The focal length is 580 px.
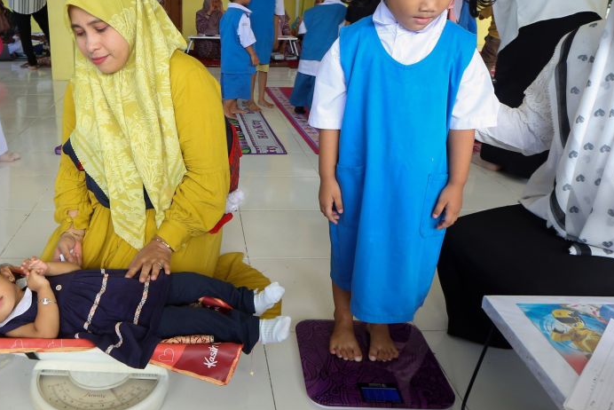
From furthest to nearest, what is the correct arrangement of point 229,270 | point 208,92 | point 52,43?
point 52,43 → point 229,270 → point 208,92

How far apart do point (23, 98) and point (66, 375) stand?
4306mm

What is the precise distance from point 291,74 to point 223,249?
5.26 m

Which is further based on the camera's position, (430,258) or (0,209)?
(0,209)

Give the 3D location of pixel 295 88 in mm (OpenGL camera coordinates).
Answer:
(-112, 1005, -4999)

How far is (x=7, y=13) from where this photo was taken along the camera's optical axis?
23.9ft

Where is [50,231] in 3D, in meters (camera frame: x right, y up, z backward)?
(-1.12, -0.11, -2.46)

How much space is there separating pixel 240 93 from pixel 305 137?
0.88 m

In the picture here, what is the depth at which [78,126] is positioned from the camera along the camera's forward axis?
161 centimetres

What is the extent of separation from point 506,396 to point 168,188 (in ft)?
3.66

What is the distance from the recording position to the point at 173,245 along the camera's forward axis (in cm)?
161

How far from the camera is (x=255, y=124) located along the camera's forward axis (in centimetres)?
462

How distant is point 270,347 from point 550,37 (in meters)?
2.24

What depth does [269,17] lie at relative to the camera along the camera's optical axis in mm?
5108

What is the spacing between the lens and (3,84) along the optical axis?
5.62 m

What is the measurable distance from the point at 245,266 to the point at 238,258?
0.06m

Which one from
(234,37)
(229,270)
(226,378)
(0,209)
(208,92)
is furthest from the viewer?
(234,37)

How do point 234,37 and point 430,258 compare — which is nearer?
point 430,258

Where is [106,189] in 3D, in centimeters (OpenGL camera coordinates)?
(-60, 5, -169)

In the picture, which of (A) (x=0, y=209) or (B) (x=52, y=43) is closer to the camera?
(A) (x=0, y=209)

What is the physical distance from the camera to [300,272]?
2279mm

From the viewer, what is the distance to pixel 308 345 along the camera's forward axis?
5.87 feet

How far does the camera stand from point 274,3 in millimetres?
5114
